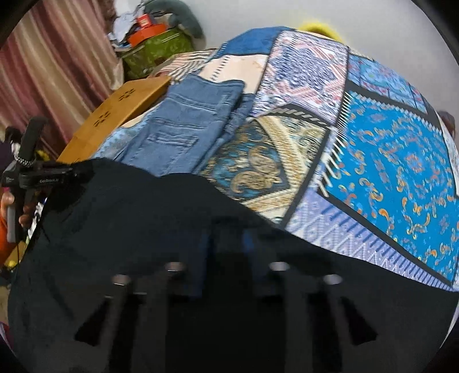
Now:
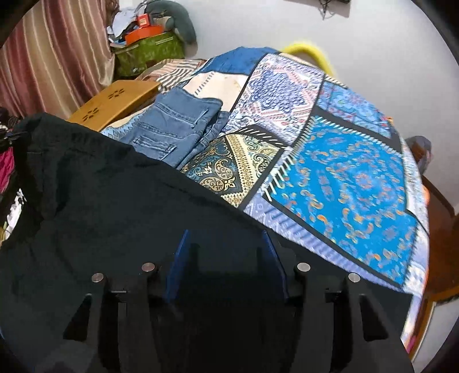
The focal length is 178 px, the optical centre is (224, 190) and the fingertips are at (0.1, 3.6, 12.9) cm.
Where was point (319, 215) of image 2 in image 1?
[381, 209]
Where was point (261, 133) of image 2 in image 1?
[299, 112]
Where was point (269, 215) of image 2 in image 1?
[327, 215]
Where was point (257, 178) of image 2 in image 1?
[307, 168]
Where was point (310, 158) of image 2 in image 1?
[359, 139]
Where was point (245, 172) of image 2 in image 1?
[290, 162]
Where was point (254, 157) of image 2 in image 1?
[299, 141]
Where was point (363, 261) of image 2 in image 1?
[422, 260]
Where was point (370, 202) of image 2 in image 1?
[424, 188]
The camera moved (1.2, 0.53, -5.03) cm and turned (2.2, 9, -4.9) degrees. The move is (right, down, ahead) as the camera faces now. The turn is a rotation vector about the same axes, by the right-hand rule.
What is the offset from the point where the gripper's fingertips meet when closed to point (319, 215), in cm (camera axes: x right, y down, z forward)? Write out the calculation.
Match in image 1: (381, 209)
Lens distortion: too large to triangulate
Estimated depth ≈ 19.0 cm
Right of the camera ≈ 11.5 cm
Down from the camera ≈ 3.0 cm
From the fingertips = (right, down, depth) - fingertips = (11.5, 3.0, 19.0) - (0.1, 3.6, 12.9) = (11.4, -0.6, 6.1) cm
Between the fingers? no
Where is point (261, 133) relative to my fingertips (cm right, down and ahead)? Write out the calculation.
Match in image 1: (299, 112)
Lens distortion: too large to triangulate
Estimated depth ≈ 25.1 cm
Right of the camera ≈ 5.6 cm
Down from the camera ≈ -8.6 cm
From the fingertips = (right, down, depth) - fingertips = (5.6, -8.6, 25.1) - (0.1, 3.6, 12.9) = (5.5, -12.2, 12.2) cm
Between the fingers? no
